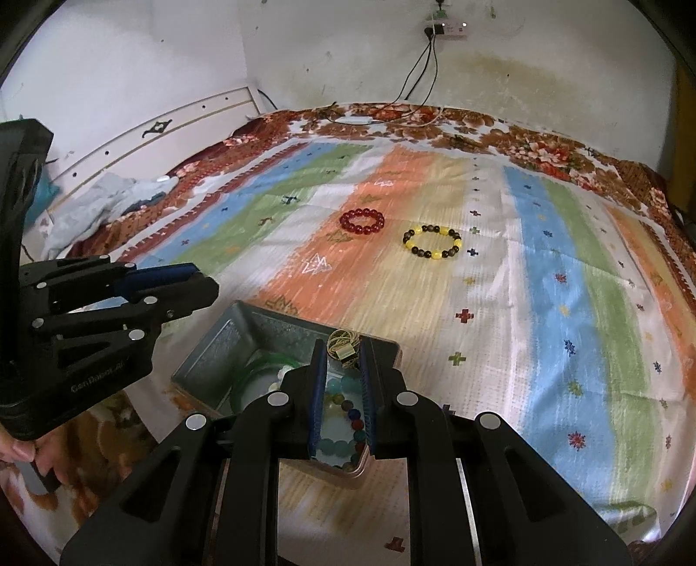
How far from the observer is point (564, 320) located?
0.24 meters

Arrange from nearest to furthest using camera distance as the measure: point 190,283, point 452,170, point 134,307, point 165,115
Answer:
point 134,307 → point 190,283 → point 452,170 → point 165,115

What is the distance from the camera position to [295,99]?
107.0cm

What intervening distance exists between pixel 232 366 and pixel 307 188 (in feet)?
1.32

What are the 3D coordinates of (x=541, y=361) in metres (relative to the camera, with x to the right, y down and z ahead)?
(0.195, 0.076, 0.209)

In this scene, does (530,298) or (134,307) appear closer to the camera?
(134,307)

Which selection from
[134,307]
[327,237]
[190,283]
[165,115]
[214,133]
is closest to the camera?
[134,307]

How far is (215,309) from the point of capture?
28.4cm

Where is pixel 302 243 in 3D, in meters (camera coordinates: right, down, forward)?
(-0.065, -0.060, 0.380)

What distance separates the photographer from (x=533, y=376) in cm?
19.8

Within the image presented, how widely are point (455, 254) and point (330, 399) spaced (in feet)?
0.81

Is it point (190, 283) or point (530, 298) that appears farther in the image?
point (530, 298)

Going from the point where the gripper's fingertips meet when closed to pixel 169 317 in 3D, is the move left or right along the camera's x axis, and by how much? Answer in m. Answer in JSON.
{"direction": "left", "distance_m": 0.090}

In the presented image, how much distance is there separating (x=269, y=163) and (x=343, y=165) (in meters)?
0.23

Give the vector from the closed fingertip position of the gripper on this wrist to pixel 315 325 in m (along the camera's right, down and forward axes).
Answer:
(-0.024, -0.007, 0.063)

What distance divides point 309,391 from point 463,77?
1.16m

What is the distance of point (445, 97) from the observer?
0.83m

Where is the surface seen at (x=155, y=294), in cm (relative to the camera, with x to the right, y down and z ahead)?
(-9.5, 0.5, 10.8)

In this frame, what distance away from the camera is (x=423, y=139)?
0.75m

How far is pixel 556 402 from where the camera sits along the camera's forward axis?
0.17 m

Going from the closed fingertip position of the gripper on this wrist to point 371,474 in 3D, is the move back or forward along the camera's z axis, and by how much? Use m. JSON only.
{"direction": "forward", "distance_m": 0.028}

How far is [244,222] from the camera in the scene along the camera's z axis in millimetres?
438

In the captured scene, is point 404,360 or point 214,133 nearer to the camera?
point 404,360

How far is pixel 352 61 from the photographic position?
2.787 feet

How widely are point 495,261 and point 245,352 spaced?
322 millimetres

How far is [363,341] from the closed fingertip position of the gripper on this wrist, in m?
0.02

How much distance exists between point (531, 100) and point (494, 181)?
62.9 centimetres
